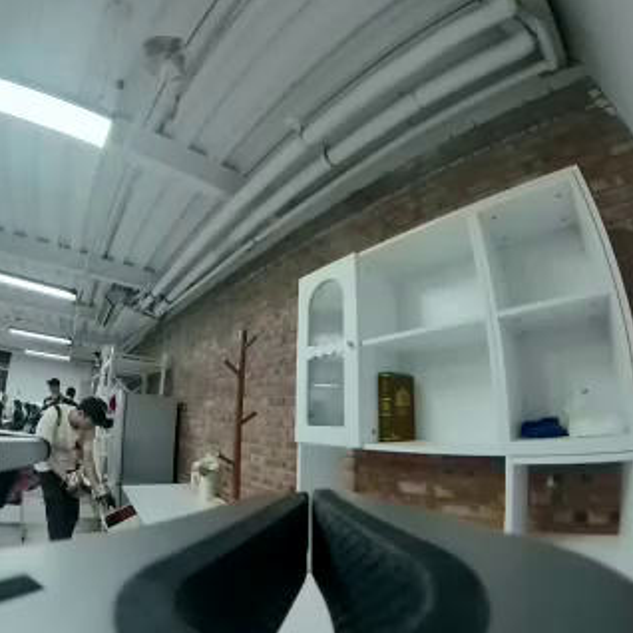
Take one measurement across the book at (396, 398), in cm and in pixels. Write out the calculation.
Real size: about 22.8 cm
Edges: (396, 373), (396, 442)
Apparent size = 442 - 373 = 69 px
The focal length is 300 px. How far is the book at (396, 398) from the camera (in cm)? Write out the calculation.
Depth = focal length * real size / apparent size = 300 * 22.8 / 69 = 99.1 cm
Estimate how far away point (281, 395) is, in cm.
170.1
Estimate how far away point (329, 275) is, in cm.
109.2
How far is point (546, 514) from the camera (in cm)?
68.2
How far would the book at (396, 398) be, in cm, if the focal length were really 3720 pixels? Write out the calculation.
Depth = focal length * real size / apparent size = 3720 * 22.8 / 69 = 1229.2 cm
